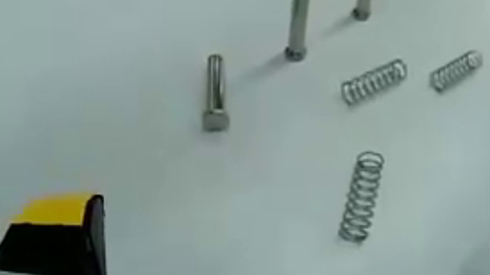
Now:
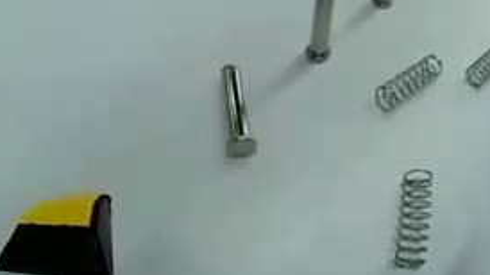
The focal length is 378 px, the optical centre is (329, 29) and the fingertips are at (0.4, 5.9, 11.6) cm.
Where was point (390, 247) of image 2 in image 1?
[340, 222]
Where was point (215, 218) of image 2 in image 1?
[185, 180]
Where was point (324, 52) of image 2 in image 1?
[300, 52]
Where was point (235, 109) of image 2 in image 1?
[215, 92]
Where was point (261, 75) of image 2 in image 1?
[240, 65]
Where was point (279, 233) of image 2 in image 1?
[240, 198]
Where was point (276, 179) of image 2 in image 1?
[245, 155]
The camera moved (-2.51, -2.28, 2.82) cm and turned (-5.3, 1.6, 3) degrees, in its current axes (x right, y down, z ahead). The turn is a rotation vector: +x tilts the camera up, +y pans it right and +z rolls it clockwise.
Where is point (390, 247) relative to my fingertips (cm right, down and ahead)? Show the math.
Same point in image 1: (340, 222)
Lens distortion: too large to triangulate
Depth by eye ≈ 16.2 cm
Right of the camera ≈ 3.0 cm
Down from the camera ≈ 10.7 cm
From the fingertips = (right, down, depth) - fingertips = (3.0, 10.7, 16.2) - (0.4, 5.9, 11.6) = (2.6, 4.8, 4.6) cm
Between the fingers? no
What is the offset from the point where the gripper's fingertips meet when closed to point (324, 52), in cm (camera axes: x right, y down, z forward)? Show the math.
Same point in image 1: (300, 52)
Lens distortion: small
With the camera's turn undone = (300, 52) rotated by (5.3, -1.6, -3) degrees = (290, 19)
Disparity in x = 290 - 324 = -34 px
Pixels from centre = 290 - 329 = -39 px
Depth = (focal length × move right - pixels from centre × move ahead) / disparity = (378 × (-2.51) - (-39) × 2.82) / (-34) = (-948.78 - (-109.98)) / (-34) = -838.8 / (-34) = 24.7 cm
Right of the camera = (x - centre x) × depth / focal length = (324 - 329) × 24.7 / 378 = -0.3 cm
Down from the camera = (y - centre y) × depth / focal length = (52 - 29) × 24.7 / 378 = 1.5 cm
From the fingertips = (right, down, depth) - fingertips = (-0.3, 1.5, 24.7) - (0.4, 5.9, 11.6) = (-0.7, -4.4, 13.1) cm
Between the fingers? no
